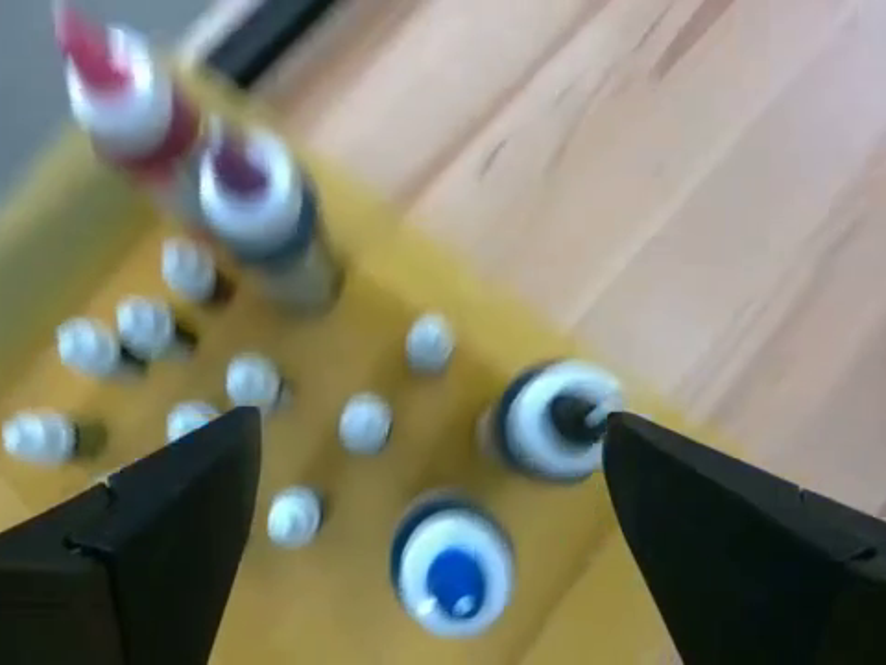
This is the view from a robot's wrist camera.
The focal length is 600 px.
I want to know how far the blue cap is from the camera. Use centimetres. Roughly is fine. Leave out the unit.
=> 14
